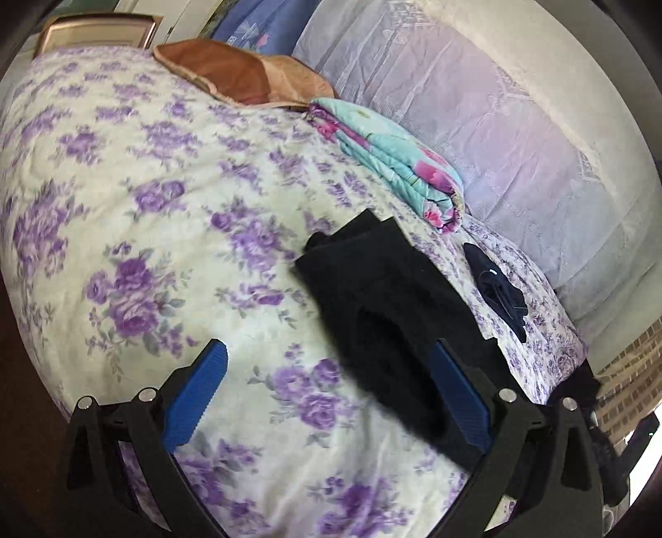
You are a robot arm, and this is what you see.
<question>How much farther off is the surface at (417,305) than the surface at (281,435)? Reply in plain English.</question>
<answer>My estimate is 10.3 cm.</answer>
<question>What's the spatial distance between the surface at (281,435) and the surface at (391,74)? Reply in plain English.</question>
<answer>It's about 101.6 cm.</answer>
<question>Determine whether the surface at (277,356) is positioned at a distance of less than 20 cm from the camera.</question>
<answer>yes</answer>
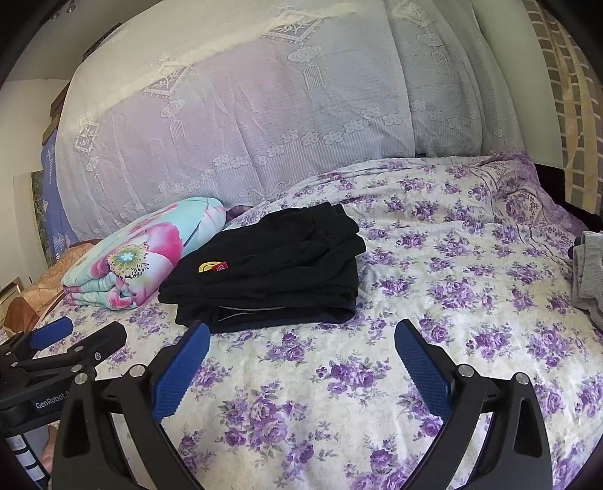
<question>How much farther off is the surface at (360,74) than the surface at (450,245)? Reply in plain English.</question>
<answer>My estimate is 7.3 cm.</answer>
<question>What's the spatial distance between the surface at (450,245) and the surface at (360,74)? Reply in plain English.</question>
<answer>It's about 48.1 cm.</answer>
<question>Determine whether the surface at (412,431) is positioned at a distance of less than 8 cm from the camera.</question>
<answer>no</answer>
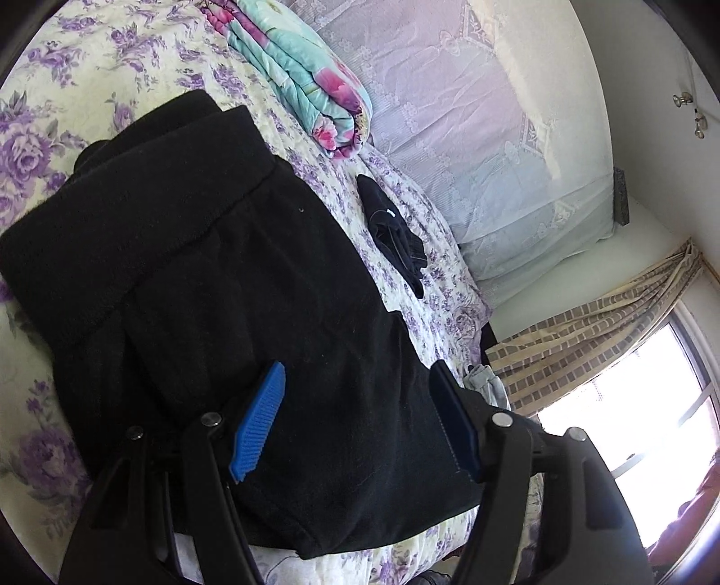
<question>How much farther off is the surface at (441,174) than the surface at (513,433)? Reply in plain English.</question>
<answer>My estimate is 78.4 cm.</answer>
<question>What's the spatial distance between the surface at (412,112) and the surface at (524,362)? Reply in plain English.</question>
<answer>It's about 99.0 cm.</answer>
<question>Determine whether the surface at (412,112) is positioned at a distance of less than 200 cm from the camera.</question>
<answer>yes</answer>
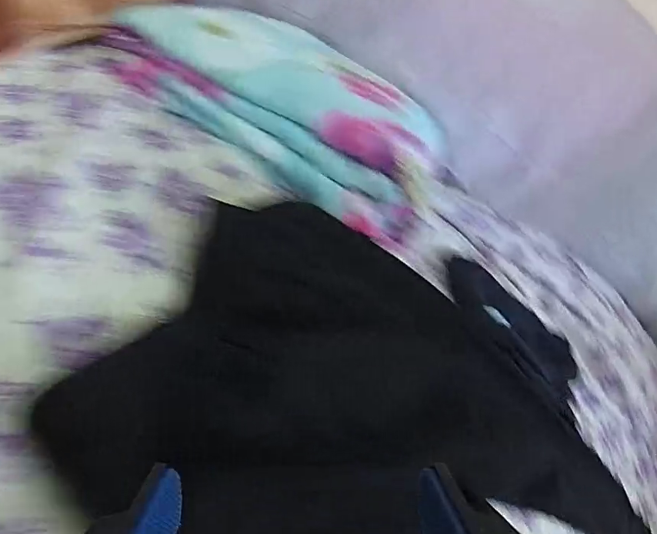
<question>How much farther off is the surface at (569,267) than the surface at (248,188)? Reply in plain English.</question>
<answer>My estimate is 41.1 cm.</answer>
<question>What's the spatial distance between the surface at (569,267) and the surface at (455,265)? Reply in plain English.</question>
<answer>It's about 35.3 cm.</answer>
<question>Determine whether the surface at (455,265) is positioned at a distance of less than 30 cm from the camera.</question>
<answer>no</answer>
